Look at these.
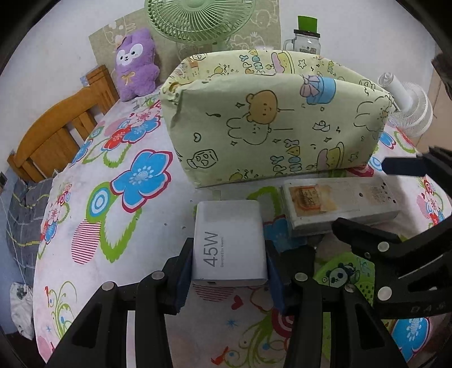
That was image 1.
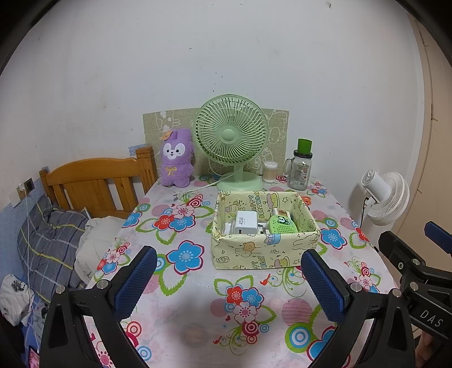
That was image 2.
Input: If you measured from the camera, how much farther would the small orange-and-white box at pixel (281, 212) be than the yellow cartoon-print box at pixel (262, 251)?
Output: 11.2 centimeters
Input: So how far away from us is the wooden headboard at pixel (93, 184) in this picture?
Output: 71.3 centimeters
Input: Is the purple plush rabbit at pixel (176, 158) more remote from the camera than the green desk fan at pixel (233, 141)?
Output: yes
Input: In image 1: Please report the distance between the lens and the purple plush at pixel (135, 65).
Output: 30.7 centimeters
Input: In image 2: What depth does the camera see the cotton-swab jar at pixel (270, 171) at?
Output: 65.4 centimeters
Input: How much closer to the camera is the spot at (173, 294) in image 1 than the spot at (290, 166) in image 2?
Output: 58.5 centimeters
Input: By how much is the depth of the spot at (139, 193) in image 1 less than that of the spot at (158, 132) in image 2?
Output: 47.4 centimeters
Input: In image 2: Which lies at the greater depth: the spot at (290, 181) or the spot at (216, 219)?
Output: the spot at (290, 181)
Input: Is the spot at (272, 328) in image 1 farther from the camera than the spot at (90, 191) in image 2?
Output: no
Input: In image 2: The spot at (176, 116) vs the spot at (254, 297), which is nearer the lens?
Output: the spot at (254, 297)
